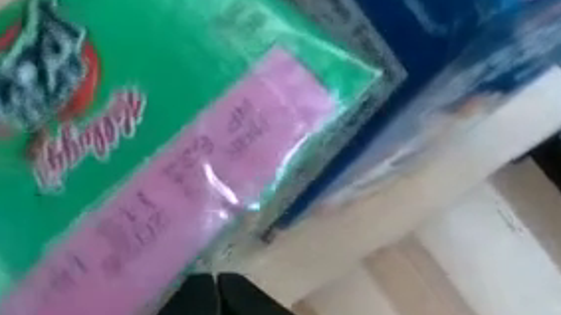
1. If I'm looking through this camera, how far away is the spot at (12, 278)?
Approx. 72 millimeters.
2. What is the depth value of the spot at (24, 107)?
Approx. 78 millimeters.
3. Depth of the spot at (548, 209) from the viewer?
Approx. 296 millimeters.
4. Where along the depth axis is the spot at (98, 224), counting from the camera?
Approx. 77 millimeters.
